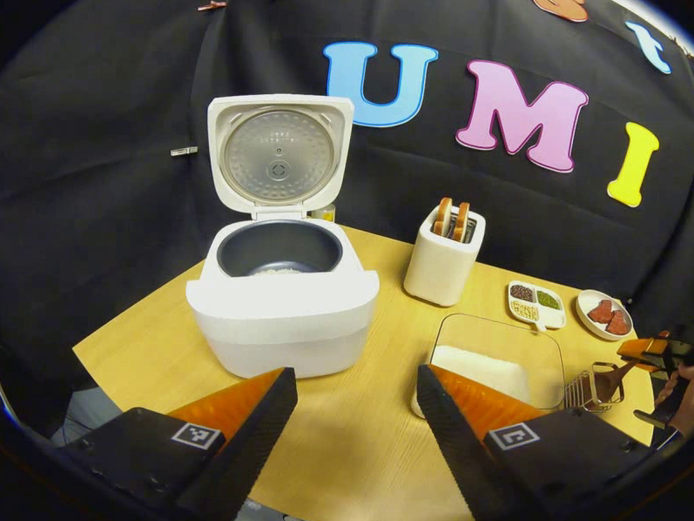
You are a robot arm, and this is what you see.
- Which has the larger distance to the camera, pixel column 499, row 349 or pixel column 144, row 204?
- Pixel column 144, row 204
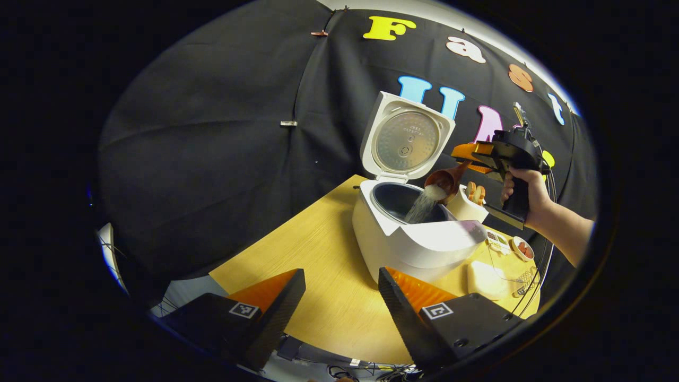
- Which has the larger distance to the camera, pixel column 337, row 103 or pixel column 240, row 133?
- Pixel column 337, row 103
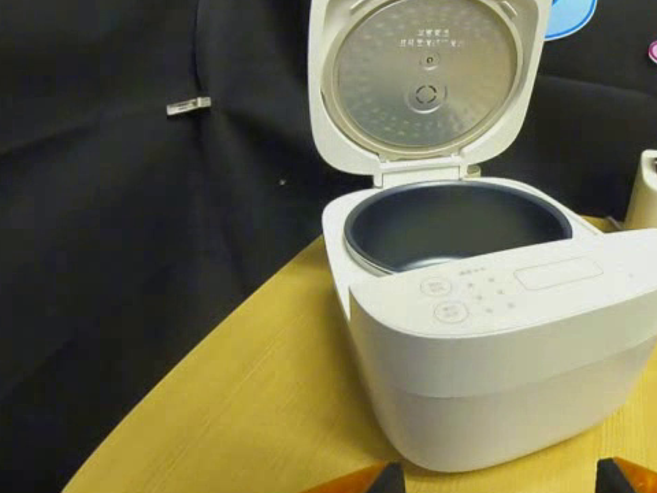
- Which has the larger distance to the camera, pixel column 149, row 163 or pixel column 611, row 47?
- Pixel column 149, row 163
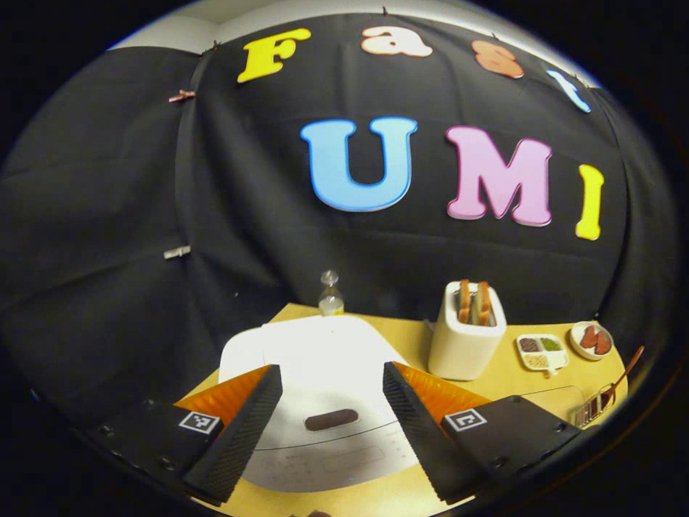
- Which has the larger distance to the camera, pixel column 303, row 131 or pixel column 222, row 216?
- Pixel column 222, row 216
